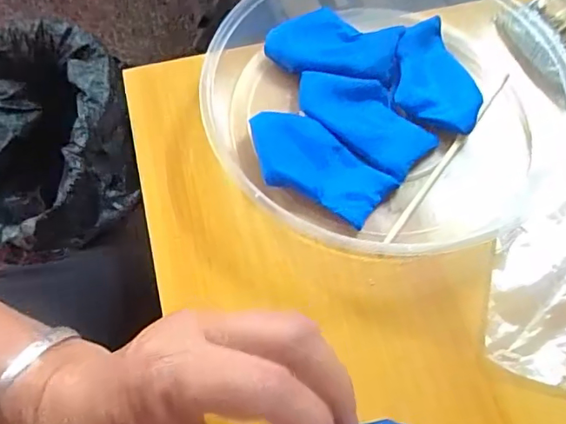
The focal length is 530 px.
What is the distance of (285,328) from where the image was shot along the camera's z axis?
19.5 centimetres

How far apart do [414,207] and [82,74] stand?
49.4 cm

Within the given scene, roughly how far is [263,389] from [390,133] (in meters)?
0.214

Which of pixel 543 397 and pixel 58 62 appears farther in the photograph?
pixel 58 62

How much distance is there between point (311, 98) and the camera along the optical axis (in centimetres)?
36.0

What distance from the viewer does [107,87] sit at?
643mm

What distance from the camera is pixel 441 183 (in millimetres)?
336

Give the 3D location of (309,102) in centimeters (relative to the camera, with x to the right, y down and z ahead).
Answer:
(1.8, -7.4, 36.0)

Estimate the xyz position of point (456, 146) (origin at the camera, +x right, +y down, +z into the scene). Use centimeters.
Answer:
(11.4, -4.3, 34.7)

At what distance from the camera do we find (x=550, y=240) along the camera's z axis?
0.320 m

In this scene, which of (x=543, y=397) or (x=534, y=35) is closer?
(x=543, y=397)

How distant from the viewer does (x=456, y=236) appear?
0.320 metres

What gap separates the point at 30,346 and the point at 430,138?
0.260 m

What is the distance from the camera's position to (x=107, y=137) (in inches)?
26.68

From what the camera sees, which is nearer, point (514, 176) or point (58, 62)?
point (514, 176)

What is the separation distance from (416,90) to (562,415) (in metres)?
0.215

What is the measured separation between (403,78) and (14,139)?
52.4 cm

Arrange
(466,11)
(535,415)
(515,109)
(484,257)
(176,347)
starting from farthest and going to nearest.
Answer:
1. (466,11)
2. (515,109)
3. (484,257)
4. (535,415)
5. (176,347)

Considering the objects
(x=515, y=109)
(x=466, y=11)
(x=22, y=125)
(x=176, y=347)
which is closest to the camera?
(x=176, y=347)

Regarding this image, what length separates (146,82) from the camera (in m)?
0.388

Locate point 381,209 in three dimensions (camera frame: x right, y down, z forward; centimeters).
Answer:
(6.1, -0.1, 32.9)

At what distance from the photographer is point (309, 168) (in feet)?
1.083

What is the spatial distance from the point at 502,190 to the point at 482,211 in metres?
0.022
